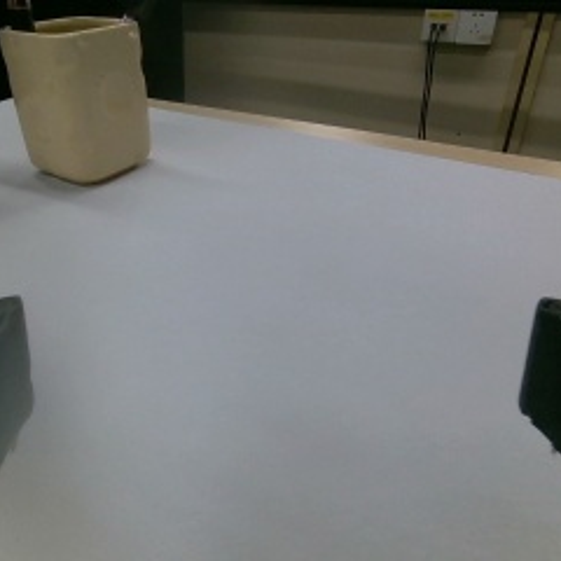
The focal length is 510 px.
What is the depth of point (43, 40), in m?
0.333
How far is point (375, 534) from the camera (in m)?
0.156
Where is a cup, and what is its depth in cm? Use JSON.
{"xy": [73, 61], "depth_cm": 34.2}
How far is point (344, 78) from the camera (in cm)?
146.9
